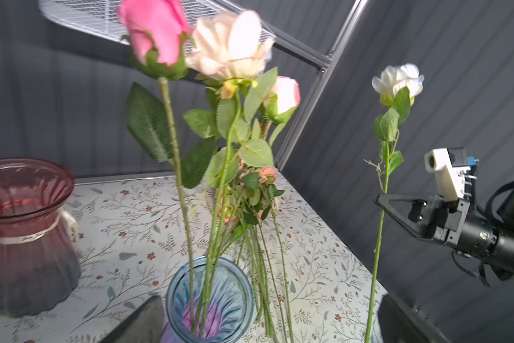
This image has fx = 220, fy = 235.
In a straight line, how far is the stem at column 164, row 82 from the fingertips (millimeters)? Return JSON. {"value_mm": 180}
Is the TCP nearer the pink rose at column 151, row 11 or the red vase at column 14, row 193? Return JSON. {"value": "pink rose"}
